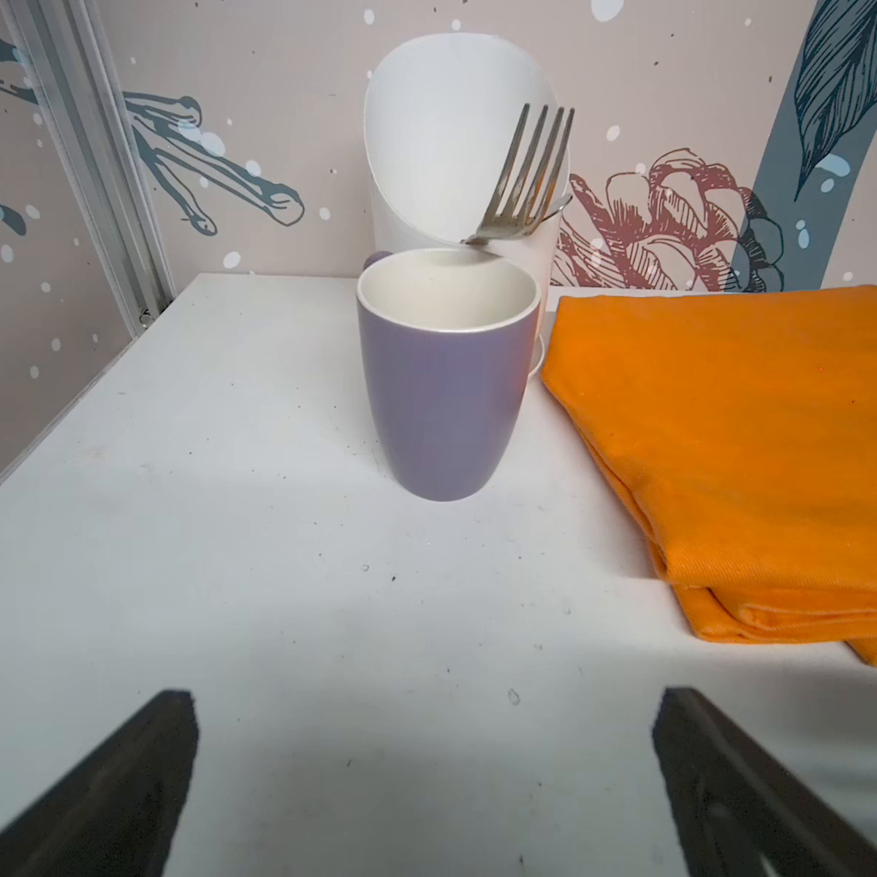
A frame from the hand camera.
Measured across, the purple cup at (449, 305) comes to 7.3 cm.
